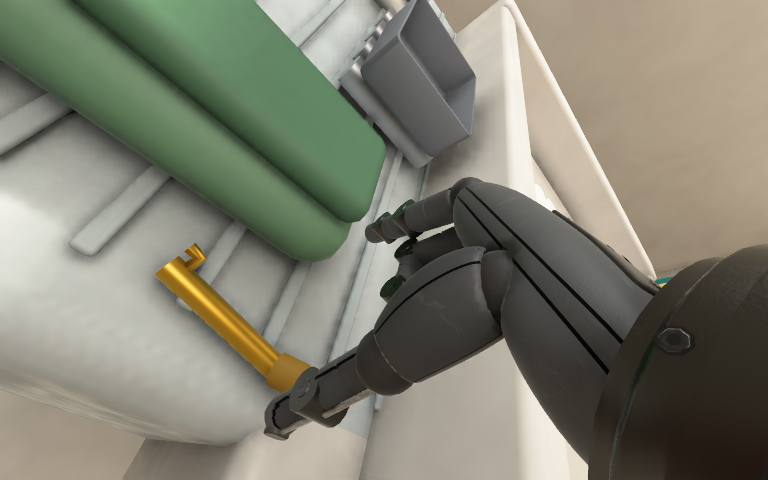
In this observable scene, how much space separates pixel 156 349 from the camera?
18.1 centimetres

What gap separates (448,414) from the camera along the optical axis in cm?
22.6

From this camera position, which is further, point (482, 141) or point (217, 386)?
point (482, 141)

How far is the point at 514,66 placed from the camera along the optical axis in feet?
1.709

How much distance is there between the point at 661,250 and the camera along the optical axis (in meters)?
2.306

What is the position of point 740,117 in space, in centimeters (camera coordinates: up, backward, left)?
(58.2, -161.8, -169.3)

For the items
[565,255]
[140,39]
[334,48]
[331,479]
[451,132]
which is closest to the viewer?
[565,255]

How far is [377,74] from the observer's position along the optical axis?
34.3 centimetres

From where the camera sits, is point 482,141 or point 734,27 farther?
point 734,27

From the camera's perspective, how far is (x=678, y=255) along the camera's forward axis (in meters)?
2.307

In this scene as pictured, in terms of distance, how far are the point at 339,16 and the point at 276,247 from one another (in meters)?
0.358

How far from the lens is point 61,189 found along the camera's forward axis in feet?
0.568

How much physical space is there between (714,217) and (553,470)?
2.658m

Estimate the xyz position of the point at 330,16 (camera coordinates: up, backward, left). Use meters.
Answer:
(0.279, -0.425, 0.067)

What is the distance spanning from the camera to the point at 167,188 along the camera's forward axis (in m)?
0.212

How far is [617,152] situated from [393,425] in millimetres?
2149

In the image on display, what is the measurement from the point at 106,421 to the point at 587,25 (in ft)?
6.425

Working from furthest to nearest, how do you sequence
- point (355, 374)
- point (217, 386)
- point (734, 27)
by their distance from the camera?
point (734, 27), point (217, 386), point (355, 374)

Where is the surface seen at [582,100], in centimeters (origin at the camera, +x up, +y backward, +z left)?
(70.0, -170.8, -99.6)

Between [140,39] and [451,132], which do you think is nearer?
[140,39]

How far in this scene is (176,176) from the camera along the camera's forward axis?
7.87 inches

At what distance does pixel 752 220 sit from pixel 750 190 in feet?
0.837

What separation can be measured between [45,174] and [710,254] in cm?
311.6
